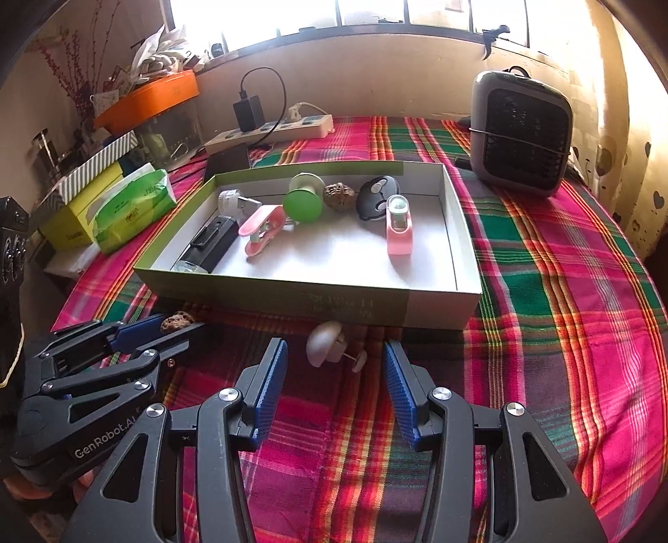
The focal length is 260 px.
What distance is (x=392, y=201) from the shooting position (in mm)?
183

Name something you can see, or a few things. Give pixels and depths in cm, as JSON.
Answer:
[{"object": "white mushroom-shaped knob", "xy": [328, 345], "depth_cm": 11.9}]

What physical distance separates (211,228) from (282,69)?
47.3 centimetres

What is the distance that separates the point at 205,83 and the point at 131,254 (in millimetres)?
499

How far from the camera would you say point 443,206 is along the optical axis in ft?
0.667

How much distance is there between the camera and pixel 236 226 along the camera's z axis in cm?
21.5

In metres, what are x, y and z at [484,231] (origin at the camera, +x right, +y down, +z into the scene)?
(0.128, -0.041, 0.188)

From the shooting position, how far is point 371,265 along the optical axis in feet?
0.579

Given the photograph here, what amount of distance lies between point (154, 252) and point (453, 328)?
232mm

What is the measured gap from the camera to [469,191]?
22.8 cm

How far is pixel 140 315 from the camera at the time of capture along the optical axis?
6.92 inches

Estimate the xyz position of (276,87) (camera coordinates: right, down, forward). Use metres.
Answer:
(-0.127, -0.435, 0.452)

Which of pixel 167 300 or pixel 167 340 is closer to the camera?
pixel 167 340

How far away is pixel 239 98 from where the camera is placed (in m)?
0.471

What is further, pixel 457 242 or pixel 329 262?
pixel 329 262

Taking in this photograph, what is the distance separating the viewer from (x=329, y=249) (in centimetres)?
19.3

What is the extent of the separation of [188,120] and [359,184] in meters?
0.541

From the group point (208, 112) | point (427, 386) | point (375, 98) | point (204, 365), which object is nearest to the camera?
point (427, 386)
